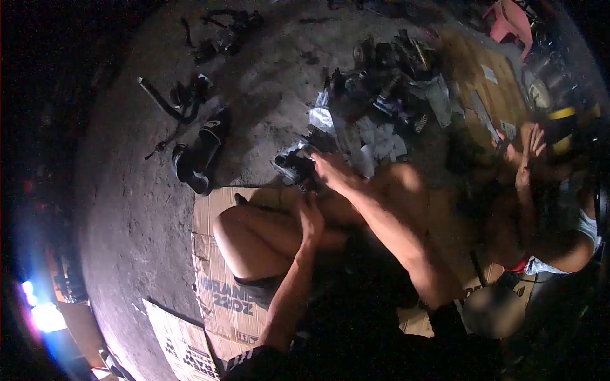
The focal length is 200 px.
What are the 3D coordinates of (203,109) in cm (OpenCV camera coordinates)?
(-47.6, -37.1, 71.5)

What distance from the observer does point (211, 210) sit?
2.310 ft

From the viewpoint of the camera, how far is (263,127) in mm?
686

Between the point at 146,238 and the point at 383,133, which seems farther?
the point at 146,238

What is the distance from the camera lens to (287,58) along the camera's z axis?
0.694m

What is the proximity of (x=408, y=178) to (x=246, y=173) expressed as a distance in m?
0.538

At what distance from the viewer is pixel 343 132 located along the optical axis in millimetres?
627

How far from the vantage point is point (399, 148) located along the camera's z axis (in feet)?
1.870

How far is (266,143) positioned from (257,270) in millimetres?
442

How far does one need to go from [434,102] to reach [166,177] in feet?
3.932

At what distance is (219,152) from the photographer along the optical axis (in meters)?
0.701

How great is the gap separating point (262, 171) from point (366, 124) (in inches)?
15.52

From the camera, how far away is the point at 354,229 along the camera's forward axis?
0.481 m

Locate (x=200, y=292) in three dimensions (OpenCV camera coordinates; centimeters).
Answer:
(-48.8, 44.6, 68.6)

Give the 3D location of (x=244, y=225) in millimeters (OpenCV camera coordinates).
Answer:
(-173, 85, 488)

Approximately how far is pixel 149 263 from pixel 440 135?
1.492m

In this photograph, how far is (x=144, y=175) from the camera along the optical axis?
0.799 meters

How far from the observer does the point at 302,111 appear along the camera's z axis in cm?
67.0

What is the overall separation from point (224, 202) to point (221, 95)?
0.463m

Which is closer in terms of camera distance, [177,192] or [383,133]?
[383,133]
